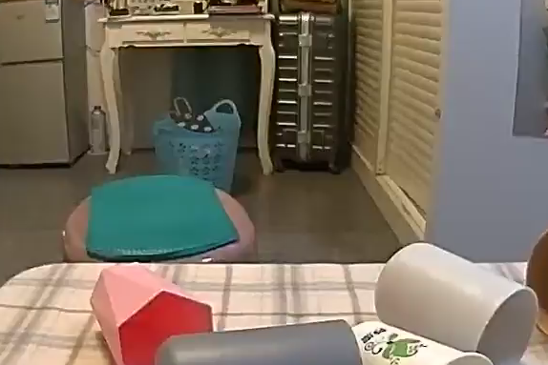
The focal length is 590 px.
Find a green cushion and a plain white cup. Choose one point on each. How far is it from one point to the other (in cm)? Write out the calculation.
Green cushion: pixel (147, 215), depth ≈ 78.6 cm
Plain white cup: pixel (433, 294), depth ≈ 36.2 cm
Difference across the image ≈ 24.1 cm
Depth difference = 78.6 - 36.2 = 42.4 cm
Distance = √(difference across the image² + depth difference²) = √(24.1² + 42.4²) = 48.8 cm
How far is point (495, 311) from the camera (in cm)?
32.2
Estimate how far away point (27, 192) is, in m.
2.424
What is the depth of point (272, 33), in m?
2.434
